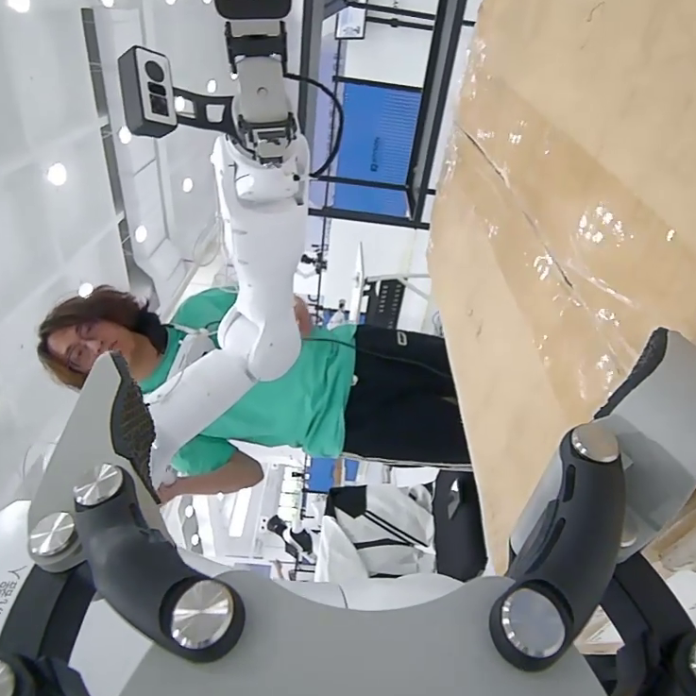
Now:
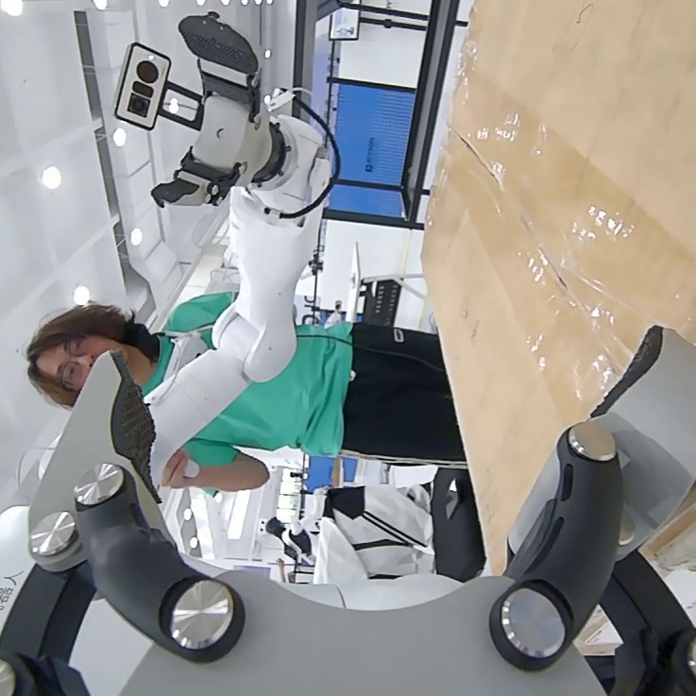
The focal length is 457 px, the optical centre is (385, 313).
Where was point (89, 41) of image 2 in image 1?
[96, 38]
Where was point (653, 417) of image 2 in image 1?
[657, 419]
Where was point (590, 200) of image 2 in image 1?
[597, 200]
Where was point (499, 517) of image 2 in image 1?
[501, 517]
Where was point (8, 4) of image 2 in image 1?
[16, 1]
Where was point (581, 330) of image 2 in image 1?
[586, 330]
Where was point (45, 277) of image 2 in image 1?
[51, 273]
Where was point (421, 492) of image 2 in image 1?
[423, 492]
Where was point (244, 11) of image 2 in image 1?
hidden
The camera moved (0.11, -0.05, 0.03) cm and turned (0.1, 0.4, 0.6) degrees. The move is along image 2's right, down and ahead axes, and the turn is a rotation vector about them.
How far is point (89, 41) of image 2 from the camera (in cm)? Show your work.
Match in image 1: (96, 38)
Lens distortion: too large to triangulate
Depth by eye ≈ 382.9 cm
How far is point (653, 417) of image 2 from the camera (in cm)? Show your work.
Match in image 1: (657, 419)
Lens distortion: too large to triangulate
Depth by eye ≈ 7.8 cm
